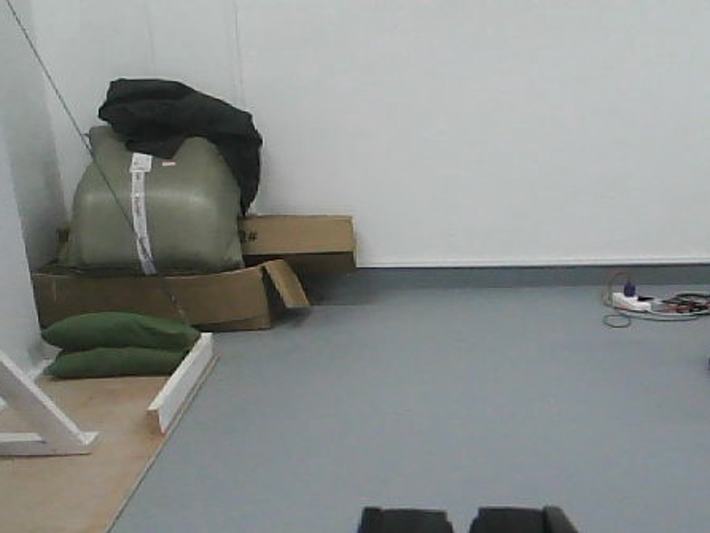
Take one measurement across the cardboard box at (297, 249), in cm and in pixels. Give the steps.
Real size ~ 22.9 cm
Opposite edges: (297, 215), (297, 271)
Size in the image = 271 - 215 = 56 px
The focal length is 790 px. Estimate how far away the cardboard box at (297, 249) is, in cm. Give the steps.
Depth = focal length * real size / size in the image = 790 * 22.9 / 56 = 323.1 cm
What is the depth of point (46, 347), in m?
2.685
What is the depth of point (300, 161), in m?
3.399
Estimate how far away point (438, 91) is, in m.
3.325
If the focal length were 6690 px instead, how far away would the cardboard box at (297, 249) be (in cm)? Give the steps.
Depth = focal length * real size / size in the image = 6690 * 22.9 / 56 = 2735.7 cm
